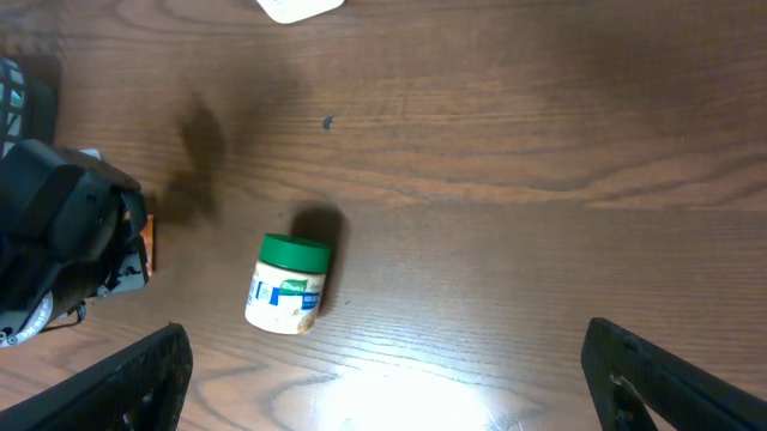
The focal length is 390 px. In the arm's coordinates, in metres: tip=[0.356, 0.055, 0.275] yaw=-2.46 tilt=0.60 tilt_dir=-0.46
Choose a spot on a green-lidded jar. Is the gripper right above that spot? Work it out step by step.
Green-lidded jar: at (294, 258)
Spot straight below the gripper: (464, 282)
Gap right in the image ≈ -0.145 m
Gap up in the image ≈ 0.023 m
Image right, in the arm's axes = (cos(yaw), sin(yaw)) = (cos(-2.46), sin(-2.46)) = (-0.777, -0.630)
Image up, in the arm's axes = (-sin(yaw), cos(yaw)) = (0.630, -0.777)
Move = gap right × image right + gap up × image up = -0.145 × (-0.777, -0.630) + 0.023 × (0.630, -0.777) = (0.127, 0.073) m
Target = tip + move = (0.356, 0.055) + (0.127, 0.073) = (0.483, 0.128) m
Length of the move = √(0.127² + 0.073²) = 0.146 m
Lined up (within 0.02 m)? 0.146 ≥ 0.02, so no
